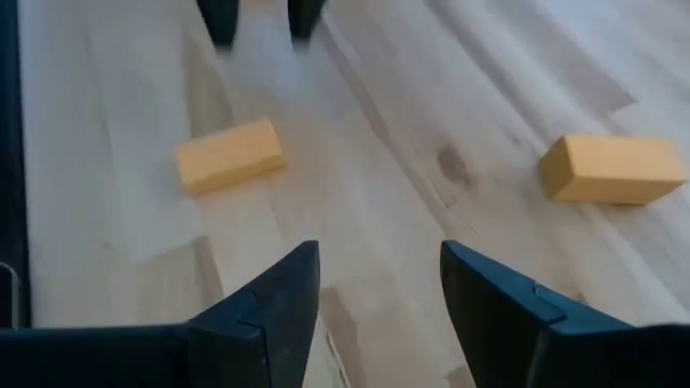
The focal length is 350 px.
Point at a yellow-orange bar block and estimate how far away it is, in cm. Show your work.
Position in the image: (599, 168)
Endpoints: (611, 203), (614, 137)
Apparent size = sqrt((614 - 611)**2 + (203 - 137)**2) = 66 px
True size ~ 3.8 cm
Depth = focal length * true size / apparent size = 350 * 3.8 / 66 = 20.2 cm
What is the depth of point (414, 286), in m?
0.190
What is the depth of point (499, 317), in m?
0.072
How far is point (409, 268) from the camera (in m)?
0.195
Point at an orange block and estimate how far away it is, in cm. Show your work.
Position in the image: (235, 154)
Endpoints: (179, 173), (277, 141)
Apparent size = sqrt((277 - 179)**2 + (173 - 141)**2) = 103 px
True size ~ 6.0 cm
Depth = focal length * true size / apparent size = 350 * 6.0 / 103 = 20.4 cm
